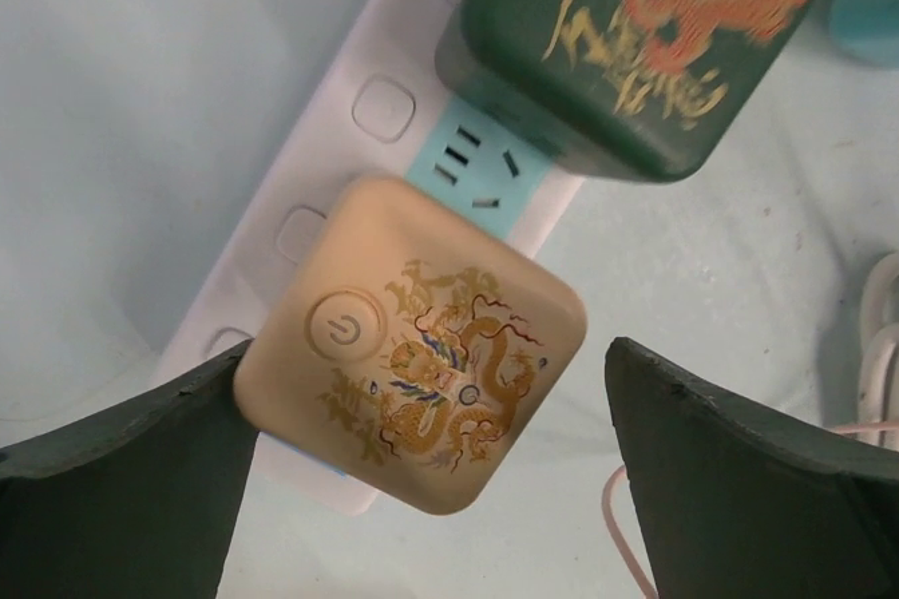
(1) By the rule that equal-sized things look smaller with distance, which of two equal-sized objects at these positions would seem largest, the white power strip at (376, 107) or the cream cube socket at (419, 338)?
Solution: the cream cube socket
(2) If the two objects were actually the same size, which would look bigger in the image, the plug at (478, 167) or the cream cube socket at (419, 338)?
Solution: the cream cube socket
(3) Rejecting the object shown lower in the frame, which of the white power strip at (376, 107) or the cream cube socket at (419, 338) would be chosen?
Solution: the white power strip
